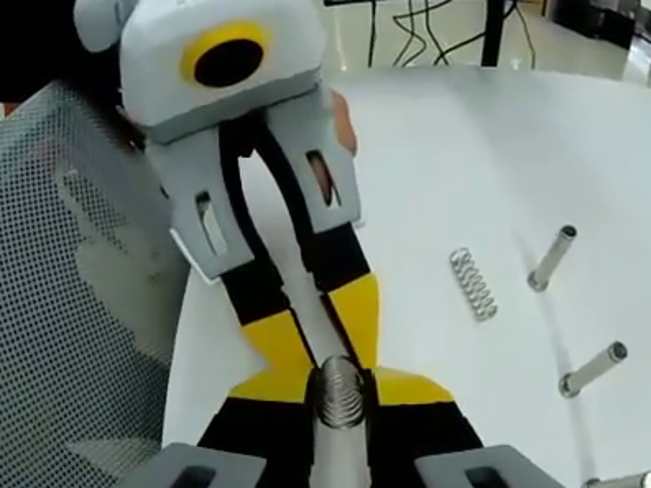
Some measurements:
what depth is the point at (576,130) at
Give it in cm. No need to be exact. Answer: Close to 33cm.
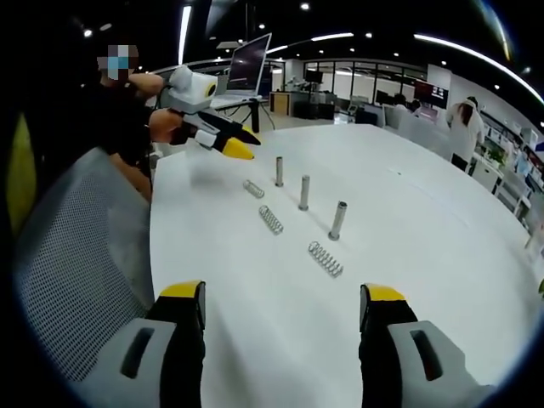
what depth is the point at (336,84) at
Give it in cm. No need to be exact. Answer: Close to 481cm.
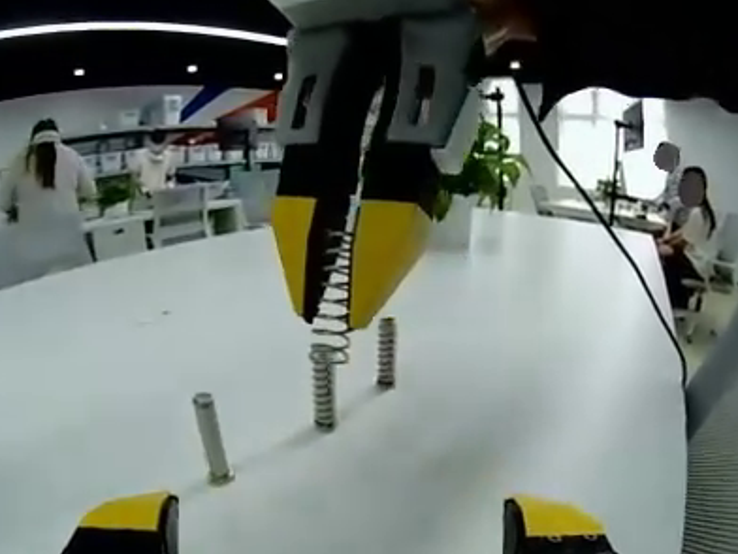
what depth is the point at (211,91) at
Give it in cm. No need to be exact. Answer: Close to 540cm.
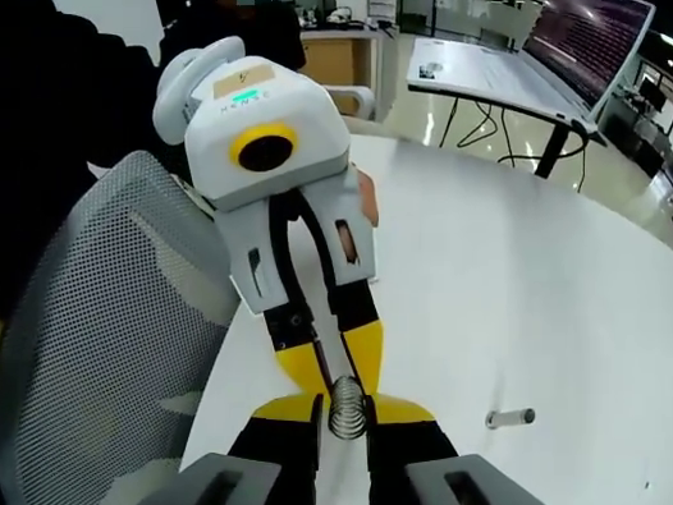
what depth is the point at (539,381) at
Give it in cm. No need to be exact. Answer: Close to 18cm.
